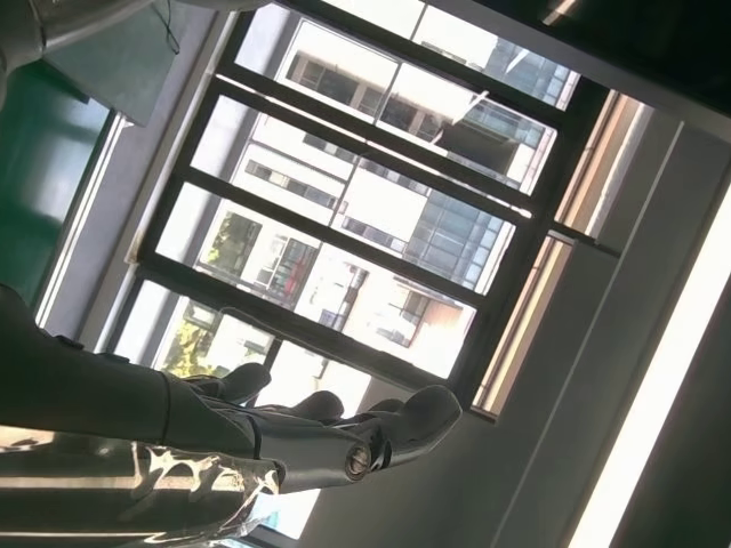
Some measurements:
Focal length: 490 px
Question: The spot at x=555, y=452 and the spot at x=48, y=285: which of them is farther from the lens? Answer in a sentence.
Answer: Of the spot at x=555, y=452 and the spot at x=48, y=285, the more remote from the camera is the spot at x=555, y=452.

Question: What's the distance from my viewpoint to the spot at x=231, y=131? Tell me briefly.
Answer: The depth of the spot at x=231, y=131 is 2.76 meters.

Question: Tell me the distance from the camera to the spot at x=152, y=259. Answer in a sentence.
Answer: The estimated depth of the spot at x=152, y=259 from the camera is 2.67 meters.

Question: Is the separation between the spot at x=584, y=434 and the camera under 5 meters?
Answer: Yes.

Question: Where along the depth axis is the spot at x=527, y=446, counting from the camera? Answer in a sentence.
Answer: By my estimate, the spot at x=527, y=446 is 2.54 meters from the camera.

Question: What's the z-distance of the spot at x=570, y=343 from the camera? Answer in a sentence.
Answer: The range from the camera to the spot at x=570, y=343 is 2.58 meters.

